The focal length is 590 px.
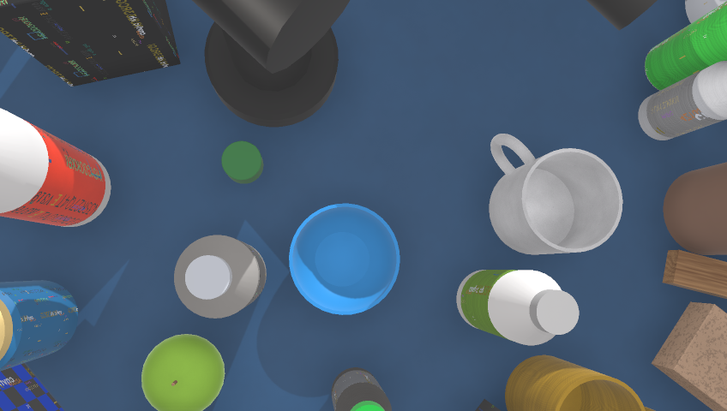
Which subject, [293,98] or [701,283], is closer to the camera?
[293,98]

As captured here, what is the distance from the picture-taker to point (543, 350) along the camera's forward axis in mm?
560

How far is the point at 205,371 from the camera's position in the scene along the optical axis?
1.559 feet

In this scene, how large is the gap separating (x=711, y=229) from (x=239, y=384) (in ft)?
1.453

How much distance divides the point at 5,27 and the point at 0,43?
0.155 m

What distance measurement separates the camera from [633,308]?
0.573 metres

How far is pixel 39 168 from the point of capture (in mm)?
393

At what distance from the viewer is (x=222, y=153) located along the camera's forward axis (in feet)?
1.802

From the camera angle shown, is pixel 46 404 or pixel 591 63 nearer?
pixel 591 63

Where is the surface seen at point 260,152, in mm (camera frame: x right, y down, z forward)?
(-97, -49, 553)

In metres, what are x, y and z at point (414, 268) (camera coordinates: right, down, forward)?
(0.048, 0.059, 0.556)

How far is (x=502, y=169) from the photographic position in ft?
1.813

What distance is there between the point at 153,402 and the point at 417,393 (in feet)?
0.756

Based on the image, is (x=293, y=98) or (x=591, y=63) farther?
(x=591, y=63)

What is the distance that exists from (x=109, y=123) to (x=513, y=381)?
439 mm

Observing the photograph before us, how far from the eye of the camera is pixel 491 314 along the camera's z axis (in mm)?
454

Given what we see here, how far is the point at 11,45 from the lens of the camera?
54.1 cm

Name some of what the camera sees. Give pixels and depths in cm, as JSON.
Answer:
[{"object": "bowl", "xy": [344, 259], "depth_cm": 54.6}, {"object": "mug", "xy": [555, 199], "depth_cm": 57.3}, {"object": "bottle", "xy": [219, 276], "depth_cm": 40.4}]
